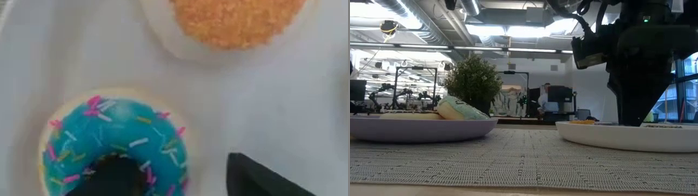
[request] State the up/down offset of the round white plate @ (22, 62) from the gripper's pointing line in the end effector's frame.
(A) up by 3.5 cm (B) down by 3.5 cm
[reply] (A) up by 3.5 cm
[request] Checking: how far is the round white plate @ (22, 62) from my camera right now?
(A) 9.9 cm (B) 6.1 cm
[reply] (A) 9.9 cm
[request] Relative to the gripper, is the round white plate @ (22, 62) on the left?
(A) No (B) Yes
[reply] (B) Yes
